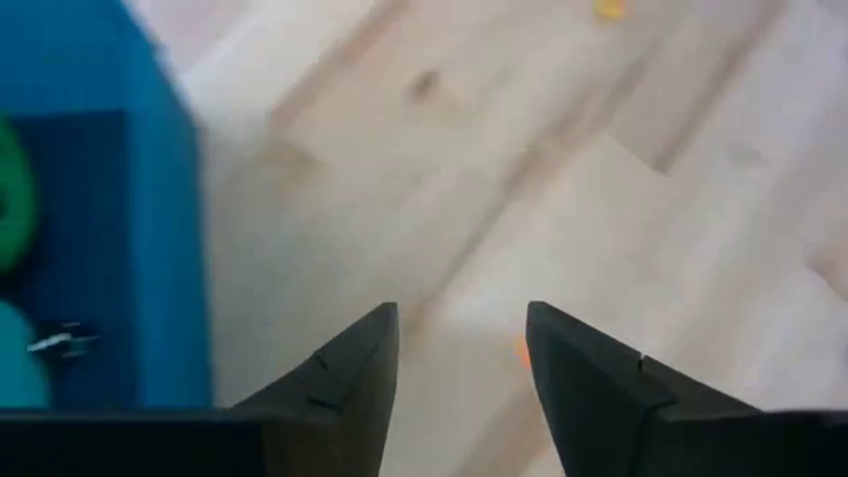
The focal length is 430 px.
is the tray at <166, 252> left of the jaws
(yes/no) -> Yes.
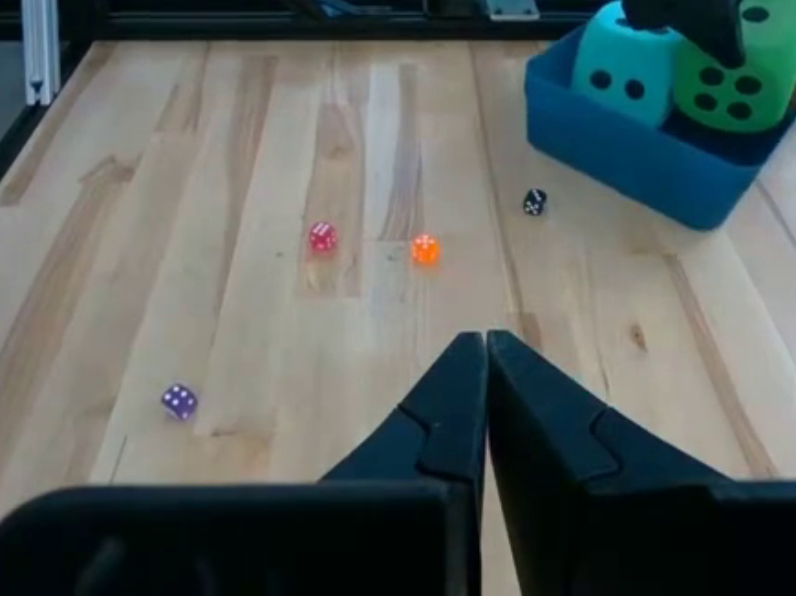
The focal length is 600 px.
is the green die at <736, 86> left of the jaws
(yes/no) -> No.
